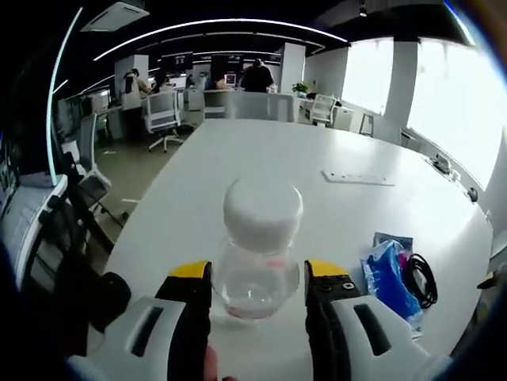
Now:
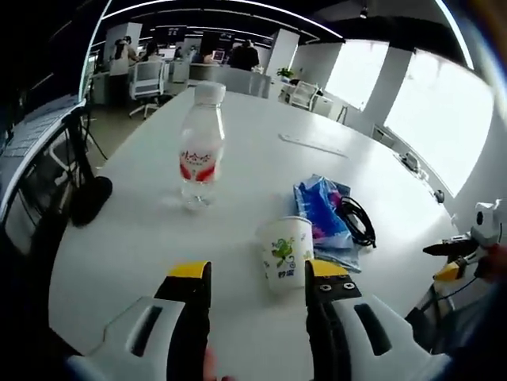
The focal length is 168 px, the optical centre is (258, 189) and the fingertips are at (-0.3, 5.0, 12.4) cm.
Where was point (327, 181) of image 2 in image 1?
[395, 244]
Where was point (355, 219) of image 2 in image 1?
[419, 276]
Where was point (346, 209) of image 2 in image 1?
[410, 266]
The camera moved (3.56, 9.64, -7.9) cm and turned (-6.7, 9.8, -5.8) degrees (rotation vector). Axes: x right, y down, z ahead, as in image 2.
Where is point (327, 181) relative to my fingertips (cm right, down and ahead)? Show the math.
In image 1: (395, 244)
Lens distortion: too large to triangulate
Estimated depth ≈ 31.1 cm
Right of the camera ≈ 13.6 cm
Down from the camera ≈ -1.6 cm
From the fingertips = (right, down, depth) - fingertips = (13.6, -1.6, 31.1) - (-0.3, 5.0, 12.4) = (13.9, -6.6, 18.7) cm
Between the fingers? no
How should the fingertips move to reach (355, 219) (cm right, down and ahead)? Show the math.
In image 1: (419, 276)
Lens distortion: too large to triangulate
Estimated depth ≈ 30.2 cm
Right of the camera ≈ 20.0 cm
Down from the camera ≈ 6.2 cm
From the fingertips = (right, down, depth) - fingertips = (20.0, 6.2, 30.2) - (-0.3, 5.0, 12.4) = (20.3, 1.2, 17.8) cm
Between the fingers? no
